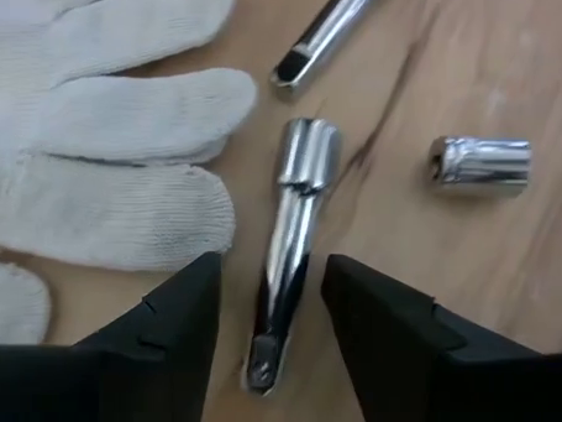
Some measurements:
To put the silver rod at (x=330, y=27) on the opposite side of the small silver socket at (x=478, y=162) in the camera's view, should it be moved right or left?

right

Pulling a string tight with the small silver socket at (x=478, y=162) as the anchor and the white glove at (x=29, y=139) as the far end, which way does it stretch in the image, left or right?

left

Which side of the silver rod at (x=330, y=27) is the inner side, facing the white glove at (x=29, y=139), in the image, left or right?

left

